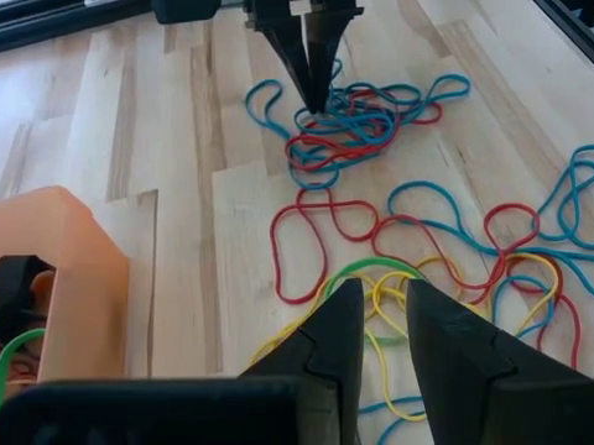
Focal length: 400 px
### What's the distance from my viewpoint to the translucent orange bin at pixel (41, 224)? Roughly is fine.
about 25 centimeters

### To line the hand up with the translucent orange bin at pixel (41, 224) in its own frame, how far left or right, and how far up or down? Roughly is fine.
left: 20 centimeters and down: 3 centimeters

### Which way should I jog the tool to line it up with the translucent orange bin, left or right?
left

